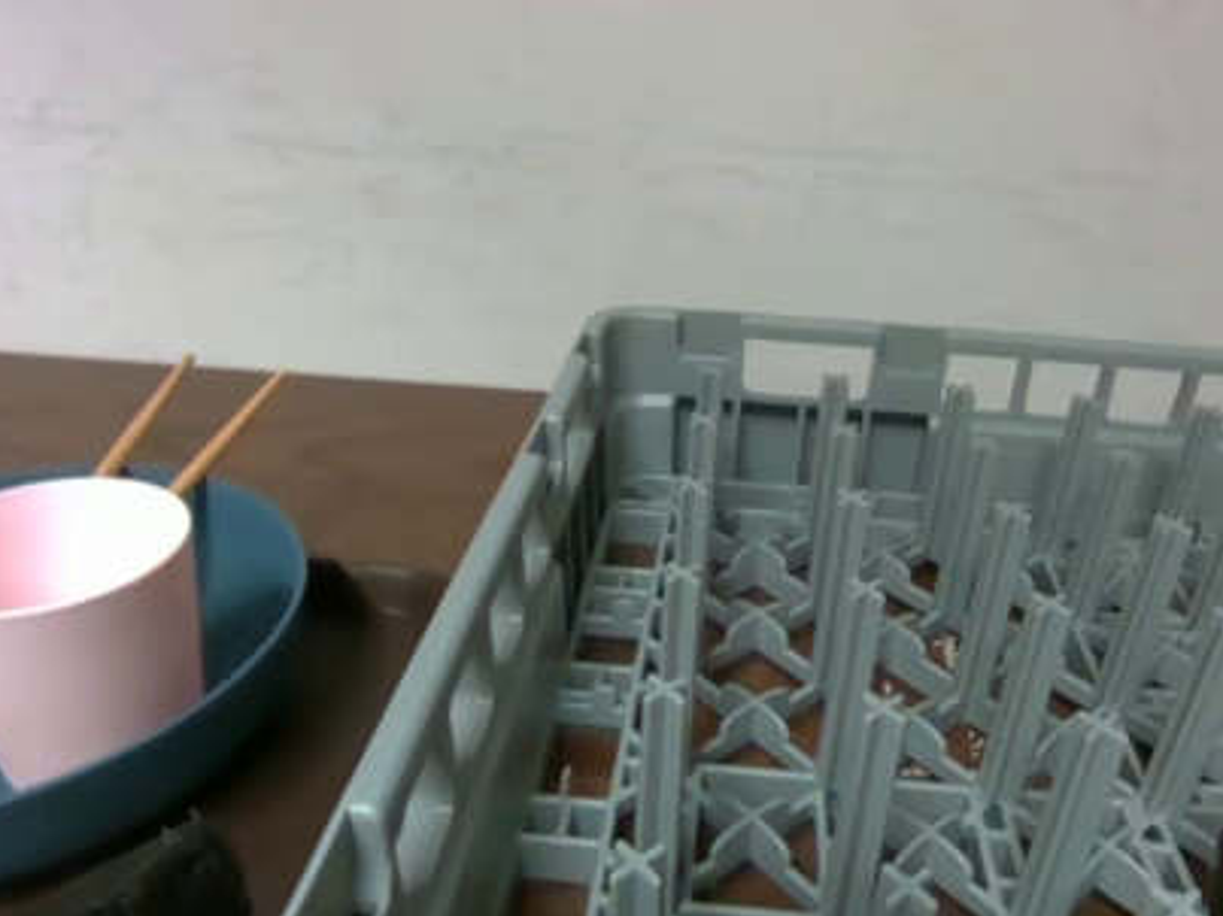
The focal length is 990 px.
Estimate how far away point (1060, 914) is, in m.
0.26
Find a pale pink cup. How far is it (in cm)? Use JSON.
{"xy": [37, 580], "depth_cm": 30.3}
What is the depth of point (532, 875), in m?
0.29
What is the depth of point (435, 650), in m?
0.23
